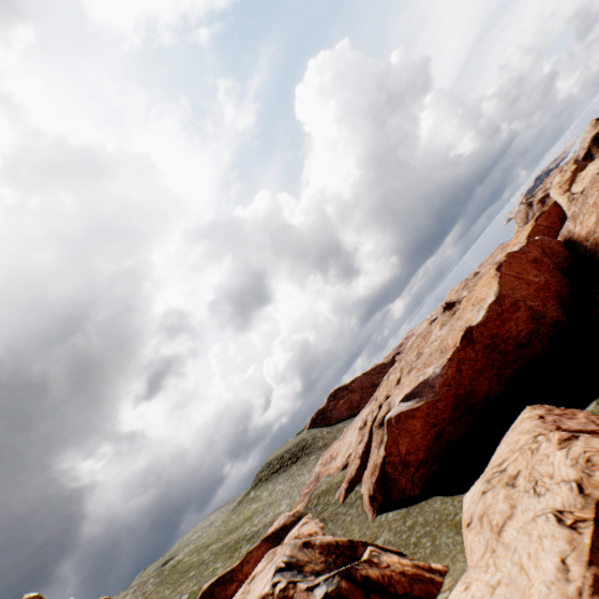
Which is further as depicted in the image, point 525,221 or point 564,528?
point 525,221

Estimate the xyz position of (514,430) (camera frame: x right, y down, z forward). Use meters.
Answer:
(13.39, 8.14, 21.68)

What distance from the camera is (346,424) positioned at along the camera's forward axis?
6643cm

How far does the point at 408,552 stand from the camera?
2223 cm

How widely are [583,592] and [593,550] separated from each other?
4.22 ft

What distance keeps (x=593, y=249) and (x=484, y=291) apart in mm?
16571

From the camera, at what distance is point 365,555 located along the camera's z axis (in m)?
18.8

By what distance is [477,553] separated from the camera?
15365 millimetres

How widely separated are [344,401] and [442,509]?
52.8m

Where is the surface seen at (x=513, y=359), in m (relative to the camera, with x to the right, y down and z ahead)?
(20.21, 5.68, 32.75)

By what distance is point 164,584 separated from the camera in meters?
47.0

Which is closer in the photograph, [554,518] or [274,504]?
[554,518]

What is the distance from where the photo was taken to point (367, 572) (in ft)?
53.8

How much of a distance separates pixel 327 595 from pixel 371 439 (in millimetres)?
24432

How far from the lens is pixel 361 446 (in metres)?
38.6

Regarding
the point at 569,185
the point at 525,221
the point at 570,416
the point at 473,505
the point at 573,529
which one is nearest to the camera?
the point at 573,529

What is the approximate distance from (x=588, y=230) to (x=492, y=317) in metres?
22.9

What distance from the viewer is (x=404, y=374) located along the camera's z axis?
40547 millimetres

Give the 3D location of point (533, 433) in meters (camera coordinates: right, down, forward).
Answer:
(12.59, 7.23, 18.81)

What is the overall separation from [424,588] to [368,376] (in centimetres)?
6243

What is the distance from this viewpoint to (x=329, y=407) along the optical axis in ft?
250

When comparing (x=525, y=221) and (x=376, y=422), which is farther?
(x=525, y=221)

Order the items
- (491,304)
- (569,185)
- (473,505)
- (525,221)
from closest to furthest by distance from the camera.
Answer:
1. (473,505)
2. (491,304)
3. (569,185)
4. (525,221)
